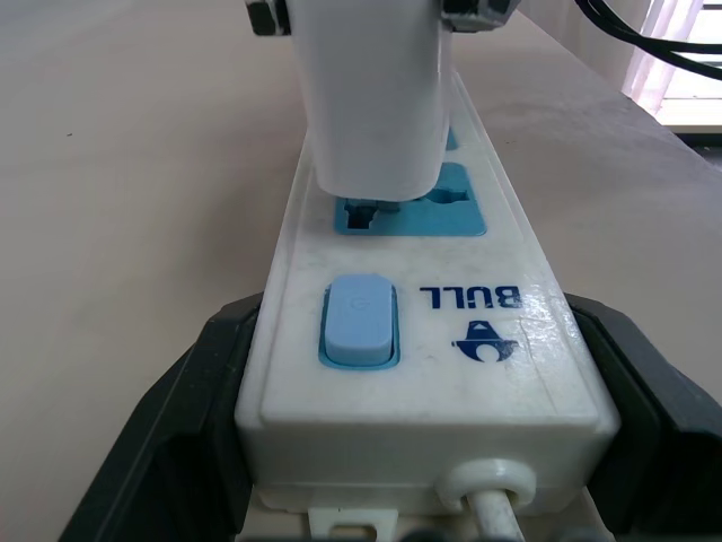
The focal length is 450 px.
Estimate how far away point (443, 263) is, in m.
0.089
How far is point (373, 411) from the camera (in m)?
0.064
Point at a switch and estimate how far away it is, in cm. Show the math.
Pixel: (359, 322)
Edges: (322, 321), (397, 321)
Size in the image = 397 - 322 = 75 px
Actual size ≈ 1.3 cm
Distance = focal length * actual size / size in the image = 450 * 1.3 / 75 = 7.8 cm
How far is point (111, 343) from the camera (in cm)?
11.6
